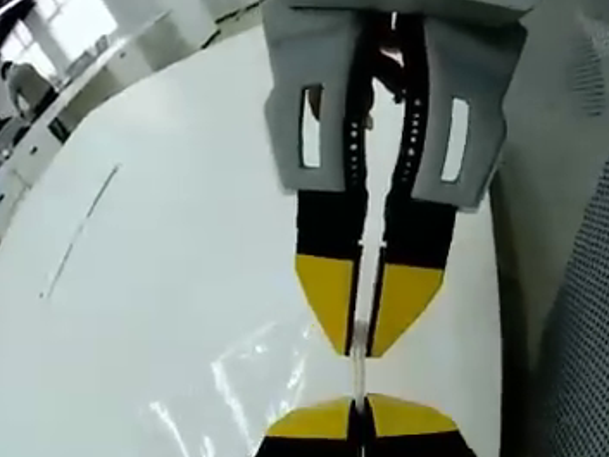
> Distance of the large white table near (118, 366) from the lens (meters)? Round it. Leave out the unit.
0.30
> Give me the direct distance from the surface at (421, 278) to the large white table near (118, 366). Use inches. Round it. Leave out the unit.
12
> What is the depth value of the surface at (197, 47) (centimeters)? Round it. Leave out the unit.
412
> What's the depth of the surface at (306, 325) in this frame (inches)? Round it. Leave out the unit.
10
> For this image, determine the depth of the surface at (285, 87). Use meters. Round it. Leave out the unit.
0.11
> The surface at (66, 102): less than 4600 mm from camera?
yes
